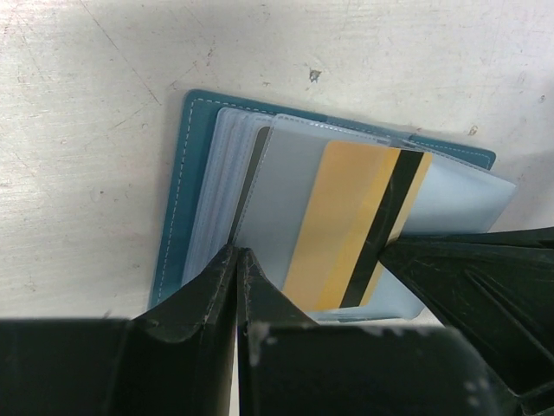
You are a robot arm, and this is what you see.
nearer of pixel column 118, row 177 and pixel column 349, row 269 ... pixel column 118, row 177
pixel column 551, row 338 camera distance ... 16 cm
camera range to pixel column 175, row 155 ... 14 cm
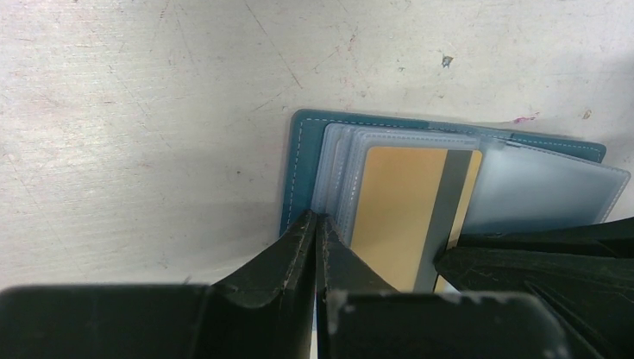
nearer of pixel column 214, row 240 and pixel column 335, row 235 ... pixel column 335, row 235
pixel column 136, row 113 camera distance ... 12 cm
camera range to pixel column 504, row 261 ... 15 cm
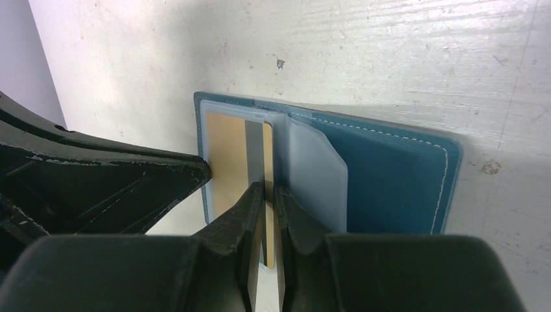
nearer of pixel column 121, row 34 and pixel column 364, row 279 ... pixel column 364, row 279
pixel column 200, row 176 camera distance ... 17 cm
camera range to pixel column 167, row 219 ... 30 cm
